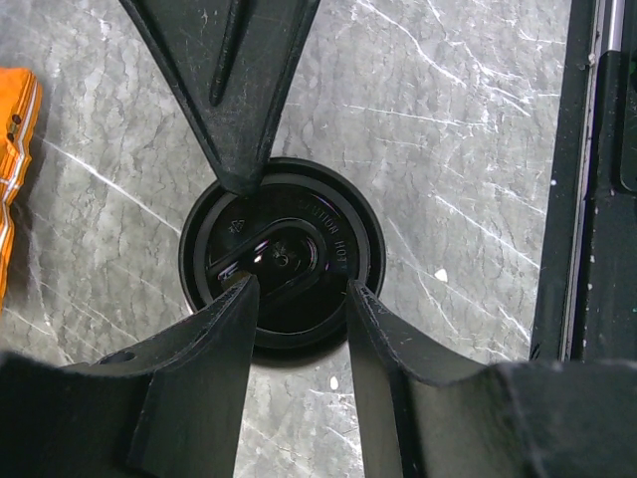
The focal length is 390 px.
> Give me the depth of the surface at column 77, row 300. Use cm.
25.9 cm
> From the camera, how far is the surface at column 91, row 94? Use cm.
28.0 cm
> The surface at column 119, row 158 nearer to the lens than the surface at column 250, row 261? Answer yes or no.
No
